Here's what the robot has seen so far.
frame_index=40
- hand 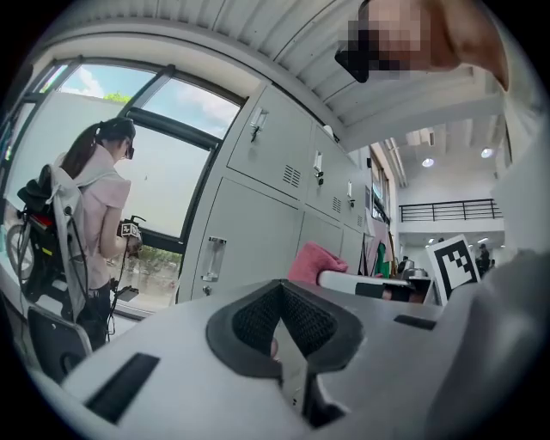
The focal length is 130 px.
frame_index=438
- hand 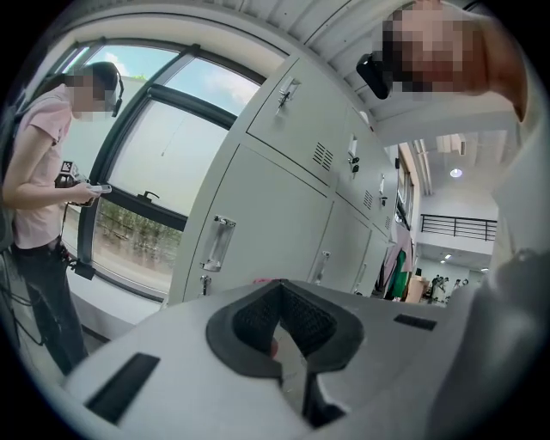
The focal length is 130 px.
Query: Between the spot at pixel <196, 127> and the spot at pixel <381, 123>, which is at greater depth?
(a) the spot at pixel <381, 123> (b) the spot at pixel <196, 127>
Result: a
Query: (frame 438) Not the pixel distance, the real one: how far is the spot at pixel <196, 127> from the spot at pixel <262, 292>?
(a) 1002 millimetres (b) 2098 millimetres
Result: a
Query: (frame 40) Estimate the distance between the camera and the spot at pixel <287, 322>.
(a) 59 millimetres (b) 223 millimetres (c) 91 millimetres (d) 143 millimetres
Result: c
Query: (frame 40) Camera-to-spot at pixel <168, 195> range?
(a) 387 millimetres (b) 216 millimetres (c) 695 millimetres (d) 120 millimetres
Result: c
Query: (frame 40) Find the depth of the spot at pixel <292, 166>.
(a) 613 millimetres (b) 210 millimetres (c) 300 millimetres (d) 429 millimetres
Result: d
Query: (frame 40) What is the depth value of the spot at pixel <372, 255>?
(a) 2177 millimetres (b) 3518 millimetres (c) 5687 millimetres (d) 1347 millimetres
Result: d
